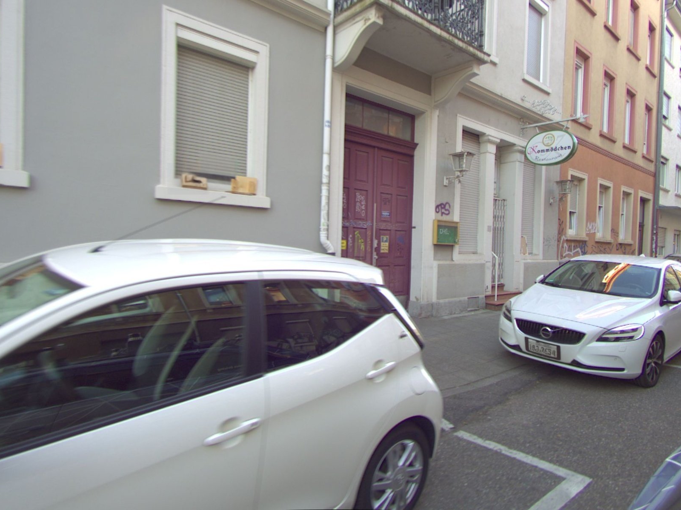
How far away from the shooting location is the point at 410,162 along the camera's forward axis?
8.09 m

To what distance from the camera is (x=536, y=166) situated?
11.0m

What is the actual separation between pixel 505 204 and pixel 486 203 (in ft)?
4.13

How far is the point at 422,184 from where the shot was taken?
798 centimetres

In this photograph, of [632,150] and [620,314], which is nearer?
[620,314]

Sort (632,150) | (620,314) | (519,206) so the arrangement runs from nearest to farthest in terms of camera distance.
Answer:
(620,314), (519,206), (632,150)

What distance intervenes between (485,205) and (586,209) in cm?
553

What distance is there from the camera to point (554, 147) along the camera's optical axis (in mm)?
9840

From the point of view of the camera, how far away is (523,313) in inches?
210

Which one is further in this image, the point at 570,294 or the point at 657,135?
the point at 657,135

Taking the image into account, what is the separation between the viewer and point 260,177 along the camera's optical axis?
567 cm

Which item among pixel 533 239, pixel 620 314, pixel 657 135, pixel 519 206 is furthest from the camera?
pixel 657 135

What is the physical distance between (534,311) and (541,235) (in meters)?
6.85

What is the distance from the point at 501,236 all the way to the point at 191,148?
784 cm

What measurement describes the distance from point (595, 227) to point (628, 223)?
395 cm

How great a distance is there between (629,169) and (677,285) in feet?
38.0

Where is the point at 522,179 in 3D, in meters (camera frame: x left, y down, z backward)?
(-4.39, -1.77, -10.21)

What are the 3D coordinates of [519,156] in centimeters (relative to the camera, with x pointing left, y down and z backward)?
(-429, -228, -1011)

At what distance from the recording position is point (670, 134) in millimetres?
18548

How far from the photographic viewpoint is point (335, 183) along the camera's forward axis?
6507 mm

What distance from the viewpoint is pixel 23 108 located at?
13.2ft

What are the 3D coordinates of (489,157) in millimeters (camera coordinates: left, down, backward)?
(-3269, -2071, -9266)

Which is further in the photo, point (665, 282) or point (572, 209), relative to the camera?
point (572, 209)
